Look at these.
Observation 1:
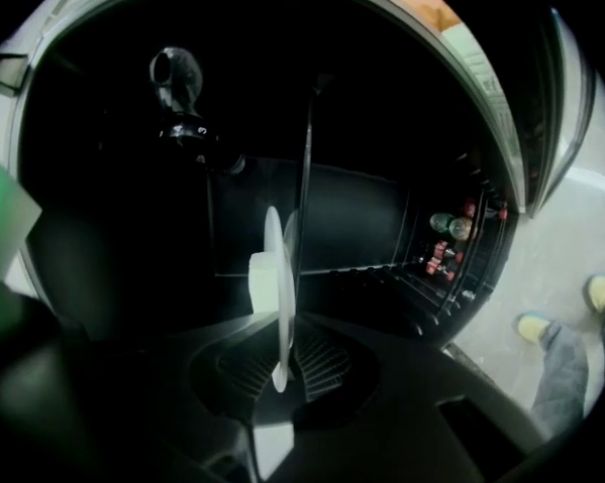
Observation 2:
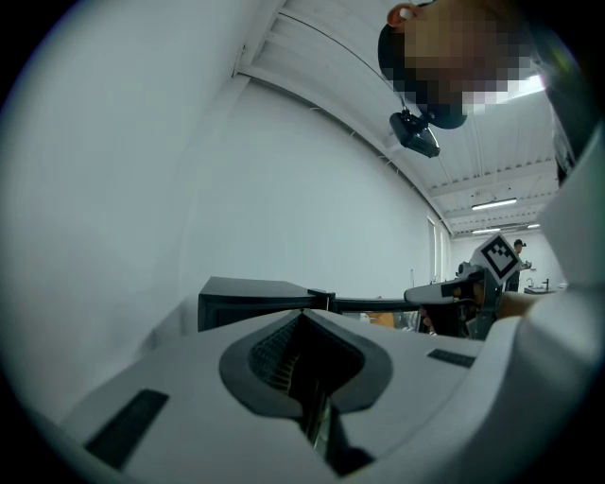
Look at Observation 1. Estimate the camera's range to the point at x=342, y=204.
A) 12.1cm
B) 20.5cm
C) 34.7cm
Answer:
C)
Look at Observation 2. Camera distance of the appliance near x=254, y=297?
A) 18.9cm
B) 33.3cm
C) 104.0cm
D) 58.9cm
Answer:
B)
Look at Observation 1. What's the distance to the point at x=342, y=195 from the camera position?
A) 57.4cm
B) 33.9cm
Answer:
B)
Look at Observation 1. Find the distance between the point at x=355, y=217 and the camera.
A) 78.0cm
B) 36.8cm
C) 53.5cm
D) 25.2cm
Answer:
B)
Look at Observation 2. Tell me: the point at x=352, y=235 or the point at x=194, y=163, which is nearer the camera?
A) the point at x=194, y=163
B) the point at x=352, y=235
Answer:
A)
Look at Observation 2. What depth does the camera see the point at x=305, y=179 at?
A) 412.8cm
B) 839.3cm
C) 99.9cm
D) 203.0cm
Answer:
C)
